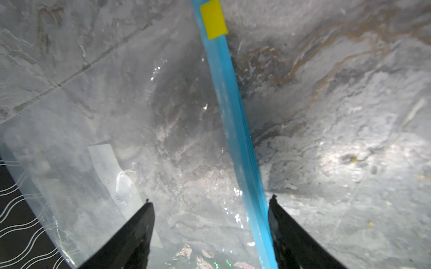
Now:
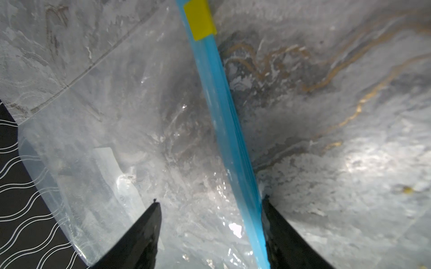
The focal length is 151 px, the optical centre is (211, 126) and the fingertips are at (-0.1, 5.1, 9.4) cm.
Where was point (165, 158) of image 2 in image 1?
[157, 150]
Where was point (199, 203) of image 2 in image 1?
[190, 191]
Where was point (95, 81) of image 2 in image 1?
[88, 78]
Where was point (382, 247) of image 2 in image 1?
[340, 211]
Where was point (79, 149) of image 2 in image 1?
[68, 149]
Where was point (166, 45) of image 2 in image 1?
[161, 45]
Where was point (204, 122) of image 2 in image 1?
[194, 113]
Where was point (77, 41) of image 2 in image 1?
[71, 40]
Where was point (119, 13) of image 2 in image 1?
[115, 16]
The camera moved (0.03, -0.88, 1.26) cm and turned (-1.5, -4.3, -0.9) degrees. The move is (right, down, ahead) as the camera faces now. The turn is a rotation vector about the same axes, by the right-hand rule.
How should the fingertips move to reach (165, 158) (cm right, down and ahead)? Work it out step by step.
In image 1: (157, 150)
Lens distortion: small
Without the rotation = (157, 150) rotated by (1.5, 4.3, 0.9) degrees = (169, 145)
Shift in y = 145 - 158 = -13 px
Pixels from centre = 145 - 126 = 19 px
Depth = (focal length · move down - pixels from centre · move ahead) / shift = (151 · (-0.88) - 19 · 1.26) / (-13) = (-132.88 - 23.94) / (-13) = -156.82 / (-13) = 12.1 cm
Right of the camera ≈ -3.7 cm
Down from the camera ≈ 2.4 cm
From the fingertips = (right, down, depth) - fingertips = (-3.7, 2.4, 12.1) - (-0.1, 5.1, 9.4) = (-3.6, -2.7, 2.7) cm
If I closed now, would that point be between the fingertips? no
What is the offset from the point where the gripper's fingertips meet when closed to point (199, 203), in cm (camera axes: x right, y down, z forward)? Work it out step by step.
In image 1: (190, 191)
Lens distortion: small
Without the rotation = (190, 191) rotated by (1.5, 4.3, 0.9) degrees = (201, 186)
Shift in y = 186 - 203 = -17 px
Pixels from centre = 186 - 126 = 60 px
Depth = (focal length · move down - pixels from centre · move ahead) / shift = (151 · (-0.88) - 60 · 1.26) / (-17) = (-132.88 - 75.6) / (-17) = -208.48 / (-17) = 12.3 cm
Right of the camera ≈ -1.0 cm
Down from the camera ≈ 5.9 cm
From the fingertips = (right, down, depth) - fingertips = (-1.0, 5.9, 12.3) - (-0.1, 5.1, 9.4) = (-0.9, 0.8, 2.9) cm
If I closed now, would that point be between the fingertips? no
